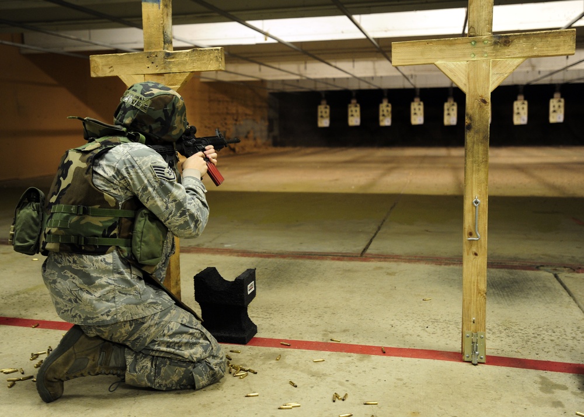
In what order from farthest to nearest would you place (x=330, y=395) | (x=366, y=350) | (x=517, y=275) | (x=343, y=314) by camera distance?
(x=517, y=275), (x=343, y=314), (x=366, y=350), (x=330, y=395)

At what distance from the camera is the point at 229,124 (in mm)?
14914

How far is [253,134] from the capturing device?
54.8ft

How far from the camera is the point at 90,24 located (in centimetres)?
657

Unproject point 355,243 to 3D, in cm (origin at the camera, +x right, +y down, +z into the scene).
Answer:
(53, 29, 450)

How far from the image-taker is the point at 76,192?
1.88 metres

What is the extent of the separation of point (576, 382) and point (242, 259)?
2.51 m

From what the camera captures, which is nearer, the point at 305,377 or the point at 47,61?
the point at 305,377

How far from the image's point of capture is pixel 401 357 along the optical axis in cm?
235

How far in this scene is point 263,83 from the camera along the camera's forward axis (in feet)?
53.3

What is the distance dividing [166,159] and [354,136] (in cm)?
1806

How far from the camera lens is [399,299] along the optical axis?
3111 mm

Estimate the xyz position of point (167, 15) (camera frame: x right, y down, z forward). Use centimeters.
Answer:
(-60, -93, 262)

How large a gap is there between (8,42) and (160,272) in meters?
6.59

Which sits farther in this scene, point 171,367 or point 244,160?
point 244,160

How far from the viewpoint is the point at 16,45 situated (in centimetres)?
728

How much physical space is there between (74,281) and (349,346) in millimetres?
1230

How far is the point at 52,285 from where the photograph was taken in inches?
77.1

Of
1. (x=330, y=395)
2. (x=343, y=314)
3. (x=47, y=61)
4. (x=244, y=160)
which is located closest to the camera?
(x=330, y=395)

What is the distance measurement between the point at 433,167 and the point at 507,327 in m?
8.70

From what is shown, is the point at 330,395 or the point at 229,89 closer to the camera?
the point at 330,395

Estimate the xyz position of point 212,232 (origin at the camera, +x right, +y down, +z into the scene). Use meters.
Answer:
(-0.75, 0.22, 5.09)

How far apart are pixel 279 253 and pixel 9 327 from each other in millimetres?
2023
